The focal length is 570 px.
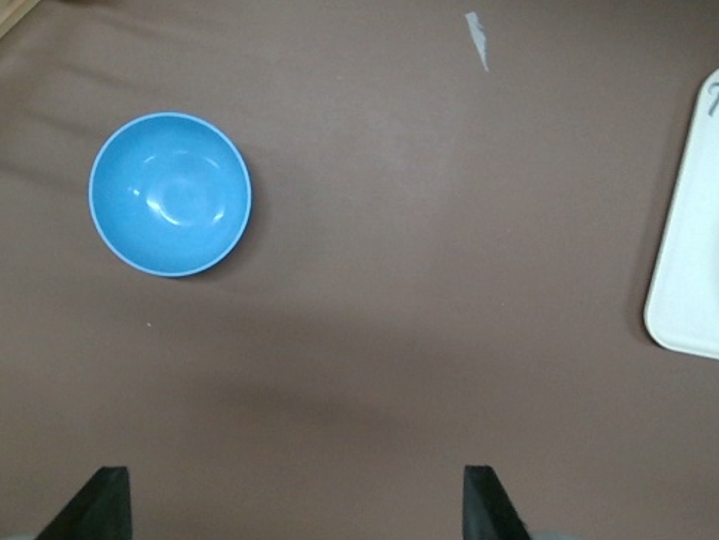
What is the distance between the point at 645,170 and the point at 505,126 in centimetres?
13.6

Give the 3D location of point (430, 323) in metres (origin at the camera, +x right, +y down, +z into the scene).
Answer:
(0.066, 0.049, 0.530)

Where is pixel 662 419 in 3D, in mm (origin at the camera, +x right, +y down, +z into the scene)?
(288, 142, 548)

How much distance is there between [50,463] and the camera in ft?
1.723

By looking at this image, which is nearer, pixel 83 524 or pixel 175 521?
pixel 83 524

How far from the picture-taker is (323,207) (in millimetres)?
516

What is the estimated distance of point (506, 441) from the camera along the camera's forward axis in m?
0.544

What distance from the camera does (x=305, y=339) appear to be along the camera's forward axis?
526 millimetres

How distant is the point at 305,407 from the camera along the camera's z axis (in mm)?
532

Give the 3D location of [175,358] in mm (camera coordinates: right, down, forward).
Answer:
(-172, 83, 522)

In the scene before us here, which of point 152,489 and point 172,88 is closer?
point 172,88

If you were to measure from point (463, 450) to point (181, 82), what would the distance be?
0.429 m

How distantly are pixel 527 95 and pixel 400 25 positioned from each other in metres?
0.131

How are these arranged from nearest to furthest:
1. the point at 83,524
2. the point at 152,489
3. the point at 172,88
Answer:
the point at 83,524 < the point at 172,88 < the point at 152,489

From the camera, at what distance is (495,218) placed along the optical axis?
524 mm

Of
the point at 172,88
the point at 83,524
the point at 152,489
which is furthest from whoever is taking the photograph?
the point at 152,489

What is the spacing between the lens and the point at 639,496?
0.554m

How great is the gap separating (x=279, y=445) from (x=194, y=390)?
0.096 metres

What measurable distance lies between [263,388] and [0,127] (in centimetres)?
33.9

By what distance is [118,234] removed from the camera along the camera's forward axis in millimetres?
472

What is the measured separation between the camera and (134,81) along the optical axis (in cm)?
49.7
